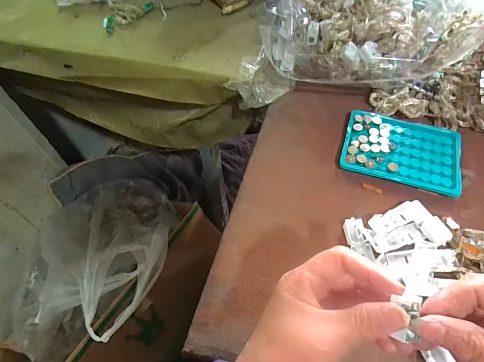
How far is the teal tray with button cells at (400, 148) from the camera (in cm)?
39.9
